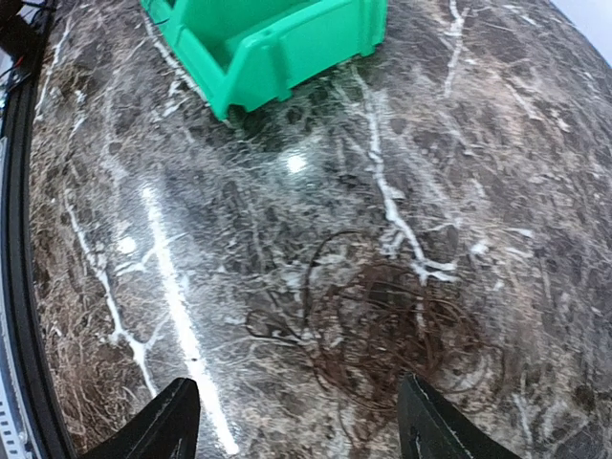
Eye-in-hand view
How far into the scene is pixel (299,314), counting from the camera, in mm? 216 millimetres
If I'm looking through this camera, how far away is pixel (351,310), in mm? 213 millimetres
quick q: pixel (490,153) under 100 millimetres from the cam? No
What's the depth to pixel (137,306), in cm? 23.1 centimetres
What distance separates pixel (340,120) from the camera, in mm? 253 millimetres
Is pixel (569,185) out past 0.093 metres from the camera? Yes
